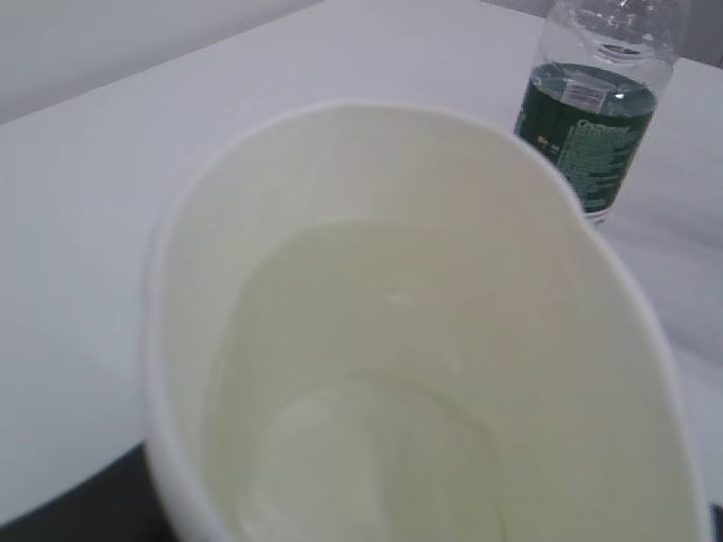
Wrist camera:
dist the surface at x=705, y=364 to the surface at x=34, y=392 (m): 0.26
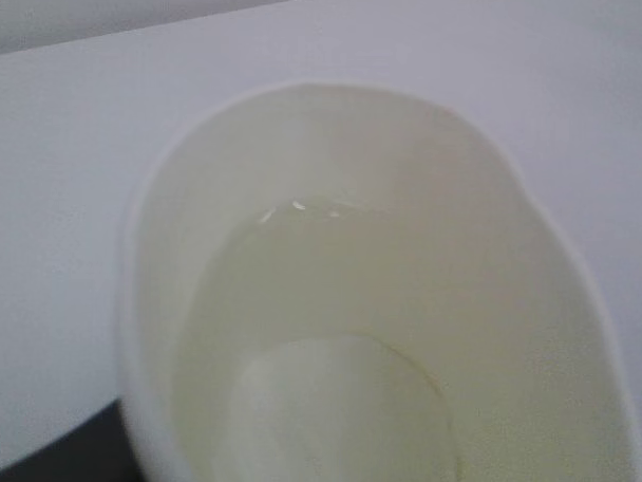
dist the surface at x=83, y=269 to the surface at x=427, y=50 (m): 0.25
